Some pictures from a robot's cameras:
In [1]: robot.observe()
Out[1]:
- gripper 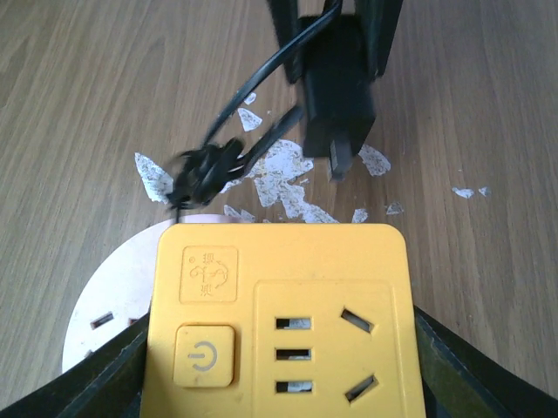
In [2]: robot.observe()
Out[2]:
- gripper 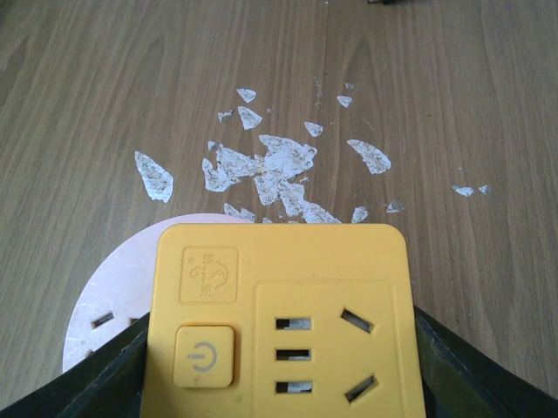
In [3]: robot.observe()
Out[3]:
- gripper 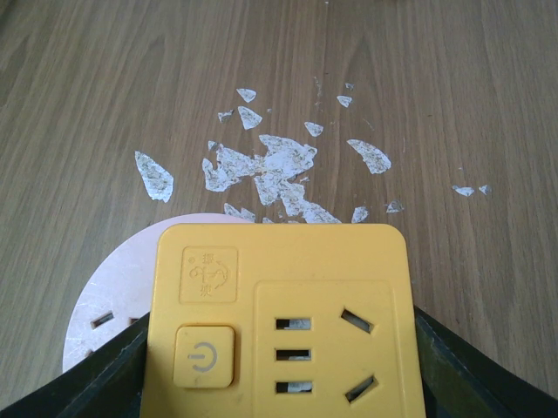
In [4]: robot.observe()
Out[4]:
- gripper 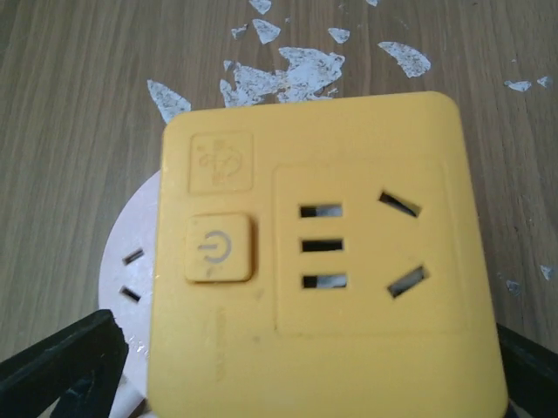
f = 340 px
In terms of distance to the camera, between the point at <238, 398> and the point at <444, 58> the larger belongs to the point at <444, 58>.
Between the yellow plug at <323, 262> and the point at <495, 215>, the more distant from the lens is the point at <495, 215>.
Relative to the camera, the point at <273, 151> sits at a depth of 65 mm.
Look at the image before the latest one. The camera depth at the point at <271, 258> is 78 mm.
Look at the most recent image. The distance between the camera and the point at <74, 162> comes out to 172 mm.
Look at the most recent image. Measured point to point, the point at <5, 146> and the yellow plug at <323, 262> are 200 mm apart.
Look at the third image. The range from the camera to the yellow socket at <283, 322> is 75 mm.
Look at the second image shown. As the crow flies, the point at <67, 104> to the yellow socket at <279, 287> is 201 mm.
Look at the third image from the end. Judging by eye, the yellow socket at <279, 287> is 76 mm from the camera.
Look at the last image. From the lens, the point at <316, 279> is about 60 mm away.
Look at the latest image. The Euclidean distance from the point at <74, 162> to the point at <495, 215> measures 199 mm.
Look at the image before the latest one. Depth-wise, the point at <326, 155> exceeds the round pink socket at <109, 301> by 57 mm.
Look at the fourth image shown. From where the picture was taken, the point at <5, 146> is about 180 mm away.
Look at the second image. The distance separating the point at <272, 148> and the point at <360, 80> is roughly 71 mm.
